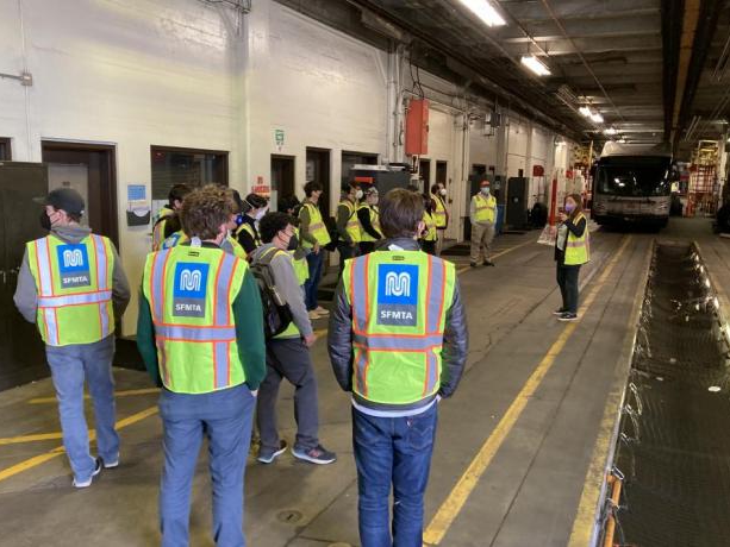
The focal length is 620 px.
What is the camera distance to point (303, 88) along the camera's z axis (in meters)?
10.3

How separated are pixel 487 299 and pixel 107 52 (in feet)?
20.9

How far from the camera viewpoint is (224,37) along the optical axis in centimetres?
847

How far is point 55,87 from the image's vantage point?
20.3ft

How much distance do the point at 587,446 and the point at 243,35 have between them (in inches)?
277

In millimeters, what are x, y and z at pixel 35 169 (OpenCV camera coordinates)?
(-3028, -957, 5673)

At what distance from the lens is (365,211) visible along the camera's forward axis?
9.19 m

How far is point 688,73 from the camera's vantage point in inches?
601

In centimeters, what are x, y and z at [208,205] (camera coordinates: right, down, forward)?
(-70, -31, 277)

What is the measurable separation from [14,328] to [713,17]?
11209mm

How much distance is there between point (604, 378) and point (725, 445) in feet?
4.58

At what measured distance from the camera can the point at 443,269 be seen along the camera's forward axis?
2.66m

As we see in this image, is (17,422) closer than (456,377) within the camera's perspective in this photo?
No

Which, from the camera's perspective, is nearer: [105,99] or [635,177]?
[105,99]

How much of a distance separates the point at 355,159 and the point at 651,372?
7108 millimetres

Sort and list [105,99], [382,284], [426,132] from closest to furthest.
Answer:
[382,284]
[105,99]
[426,132]

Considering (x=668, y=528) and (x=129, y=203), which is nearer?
(x=668, y=528)

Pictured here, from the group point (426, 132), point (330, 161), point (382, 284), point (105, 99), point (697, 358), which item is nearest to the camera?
point (382, 284)

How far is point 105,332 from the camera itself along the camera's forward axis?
12.7ft

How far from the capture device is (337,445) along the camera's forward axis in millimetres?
4563

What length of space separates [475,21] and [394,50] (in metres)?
1.83

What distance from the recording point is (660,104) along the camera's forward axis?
24.3 metres

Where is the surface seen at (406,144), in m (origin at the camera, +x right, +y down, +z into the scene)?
(0.93, -2.88, 13.74)
